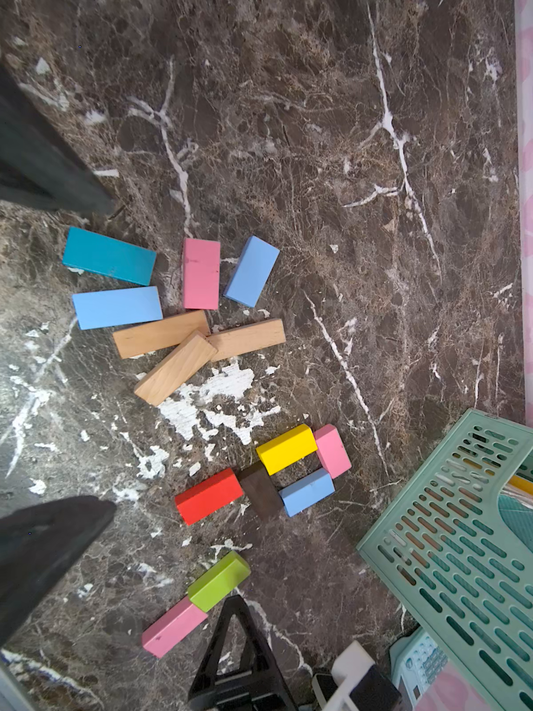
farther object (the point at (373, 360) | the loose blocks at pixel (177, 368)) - The point at (373, 360)
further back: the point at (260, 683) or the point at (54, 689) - The point at (54, 689)
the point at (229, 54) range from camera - 10 inches
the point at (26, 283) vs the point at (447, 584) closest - The point at (26, 283)
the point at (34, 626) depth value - 11 inches
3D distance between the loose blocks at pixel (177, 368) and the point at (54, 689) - 14 inches
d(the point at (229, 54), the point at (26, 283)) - 10 inches
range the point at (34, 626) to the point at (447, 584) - 16 inches
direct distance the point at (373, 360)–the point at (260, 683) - 12 inches
